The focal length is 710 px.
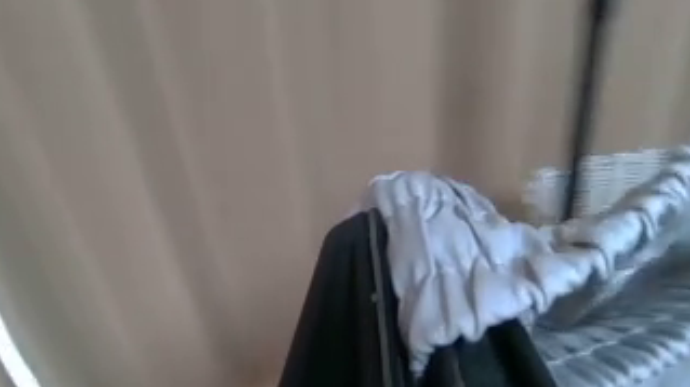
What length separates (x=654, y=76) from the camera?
1.183 meters

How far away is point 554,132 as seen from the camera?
1.120 metres

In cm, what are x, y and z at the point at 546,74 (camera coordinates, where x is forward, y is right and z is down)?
(103.9, 28.6, -17.0)

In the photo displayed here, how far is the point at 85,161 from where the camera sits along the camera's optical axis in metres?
0.720

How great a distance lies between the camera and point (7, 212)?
70.4 cm

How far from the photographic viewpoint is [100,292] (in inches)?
32.55

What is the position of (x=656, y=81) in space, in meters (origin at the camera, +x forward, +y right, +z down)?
(1.191, 0.512, -0.184)

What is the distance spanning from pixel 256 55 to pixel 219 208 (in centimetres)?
19.8

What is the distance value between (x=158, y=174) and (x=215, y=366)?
32.5 cm

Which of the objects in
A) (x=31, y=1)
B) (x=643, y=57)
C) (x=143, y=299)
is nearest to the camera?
(x=31, y=1)

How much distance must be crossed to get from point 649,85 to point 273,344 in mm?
748

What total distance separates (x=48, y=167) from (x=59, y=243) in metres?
0.094

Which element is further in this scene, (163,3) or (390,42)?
(390,42)

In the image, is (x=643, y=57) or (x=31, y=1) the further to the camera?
(x=643, y=57)

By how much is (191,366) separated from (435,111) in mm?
477

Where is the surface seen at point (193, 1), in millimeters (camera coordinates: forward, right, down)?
(718, -151, -189)

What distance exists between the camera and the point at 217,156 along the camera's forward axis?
820 millimetres

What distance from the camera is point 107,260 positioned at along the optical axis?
80.2 centimetres

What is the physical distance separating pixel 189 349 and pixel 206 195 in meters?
0.224

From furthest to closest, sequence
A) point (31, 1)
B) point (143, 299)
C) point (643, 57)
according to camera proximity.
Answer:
point (643, 57), point (143, 299), point (31, 1)

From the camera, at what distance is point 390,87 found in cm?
89.9

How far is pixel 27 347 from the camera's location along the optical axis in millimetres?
768
